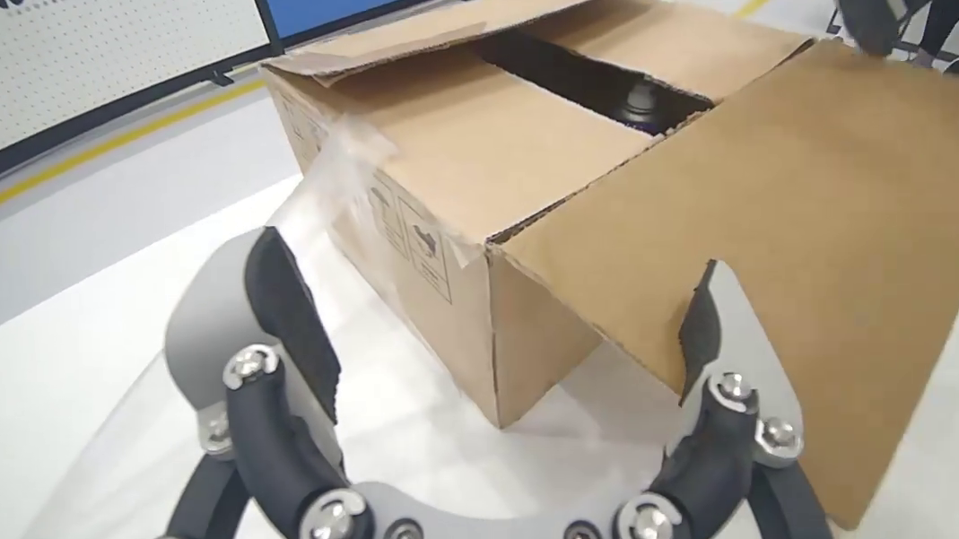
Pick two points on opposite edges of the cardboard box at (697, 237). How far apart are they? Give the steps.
True size ≈ 36.4 cm
Edge pixels: (265, 65), (946, 337)
Size in pixels = sqrt((946 - 265)^2 + (337 - 65)^2) = 733 px
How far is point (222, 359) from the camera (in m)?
0.080
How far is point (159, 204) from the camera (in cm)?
146.2
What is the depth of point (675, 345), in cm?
12.5
